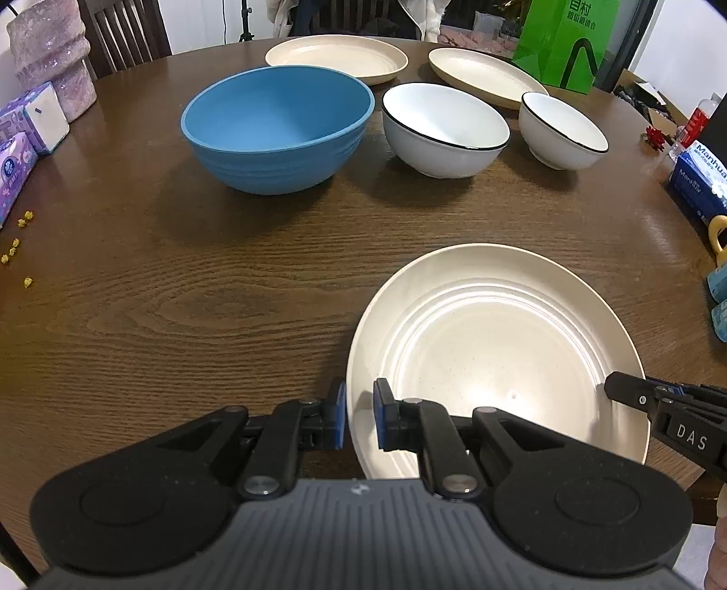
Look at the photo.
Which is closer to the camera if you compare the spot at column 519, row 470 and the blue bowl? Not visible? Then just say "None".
spot at column 519, row 470

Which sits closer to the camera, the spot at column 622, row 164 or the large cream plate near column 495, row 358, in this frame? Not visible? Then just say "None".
large cream plate near column 495, row 358

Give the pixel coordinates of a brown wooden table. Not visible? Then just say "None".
column 181, row 282

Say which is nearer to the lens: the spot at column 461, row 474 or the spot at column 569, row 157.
spot at column 461, row 474

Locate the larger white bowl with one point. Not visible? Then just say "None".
column 445, row 132

